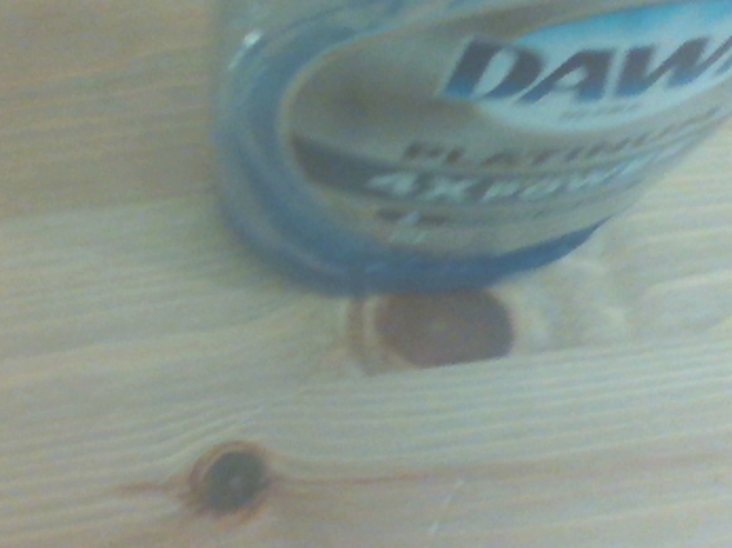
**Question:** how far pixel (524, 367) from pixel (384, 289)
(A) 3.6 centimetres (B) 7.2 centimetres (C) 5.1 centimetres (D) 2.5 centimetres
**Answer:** A

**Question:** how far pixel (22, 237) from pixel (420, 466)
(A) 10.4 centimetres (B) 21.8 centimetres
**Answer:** A

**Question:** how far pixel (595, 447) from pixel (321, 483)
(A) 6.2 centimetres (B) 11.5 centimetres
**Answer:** A

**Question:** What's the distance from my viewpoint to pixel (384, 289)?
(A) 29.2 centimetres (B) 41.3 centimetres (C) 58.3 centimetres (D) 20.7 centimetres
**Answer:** A

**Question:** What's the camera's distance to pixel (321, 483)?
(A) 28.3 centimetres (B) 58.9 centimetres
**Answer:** A

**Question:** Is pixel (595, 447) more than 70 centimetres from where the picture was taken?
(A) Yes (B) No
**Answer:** B

